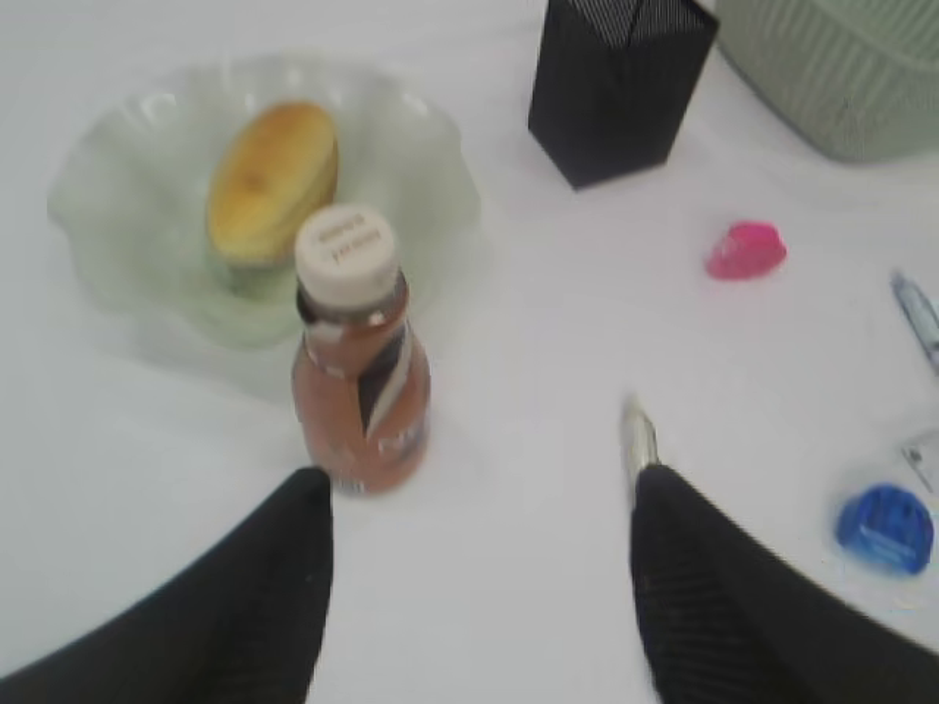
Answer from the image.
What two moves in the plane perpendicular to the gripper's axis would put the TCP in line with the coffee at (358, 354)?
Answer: Left: 4.2 cm, then down: 2.5 cm
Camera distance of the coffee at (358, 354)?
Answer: 24.8 cm
